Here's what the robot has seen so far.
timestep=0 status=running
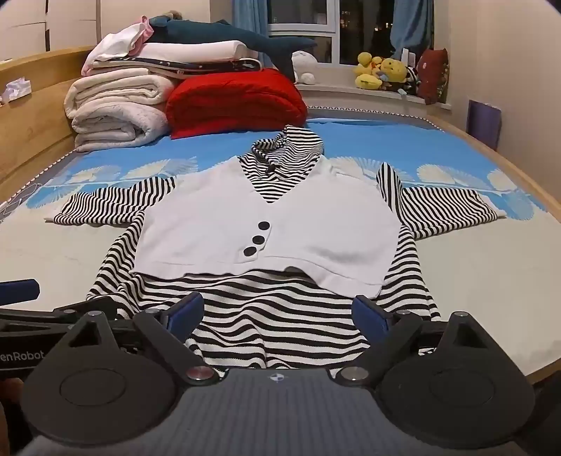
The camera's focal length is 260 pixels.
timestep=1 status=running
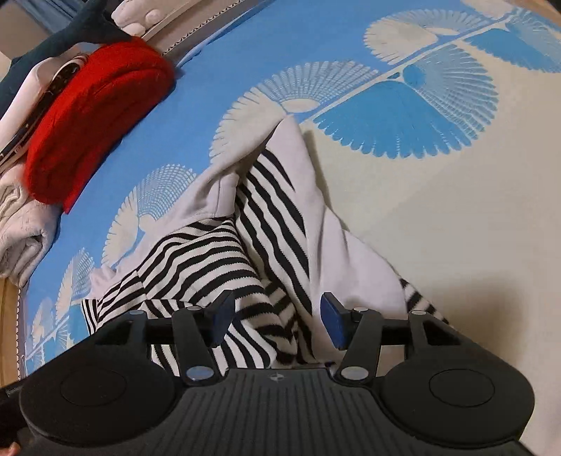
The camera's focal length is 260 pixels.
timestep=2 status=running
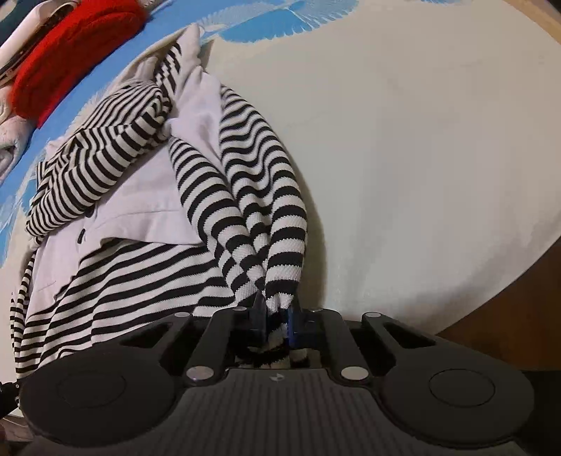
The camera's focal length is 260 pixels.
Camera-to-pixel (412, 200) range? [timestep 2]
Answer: about 17.5cm
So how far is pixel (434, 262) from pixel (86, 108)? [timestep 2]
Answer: about 73.3cm
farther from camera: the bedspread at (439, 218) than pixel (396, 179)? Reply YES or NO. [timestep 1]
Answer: NO
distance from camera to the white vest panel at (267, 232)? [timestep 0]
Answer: about 45.4cm
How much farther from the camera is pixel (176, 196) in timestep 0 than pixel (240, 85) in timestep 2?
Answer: 28.6cm
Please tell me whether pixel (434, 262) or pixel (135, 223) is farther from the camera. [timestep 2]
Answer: pixel (135, 223)
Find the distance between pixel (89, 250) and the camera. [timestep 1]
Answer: about 47.8cm
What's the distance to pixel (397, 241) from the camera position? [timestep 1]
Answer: about 20.9cm
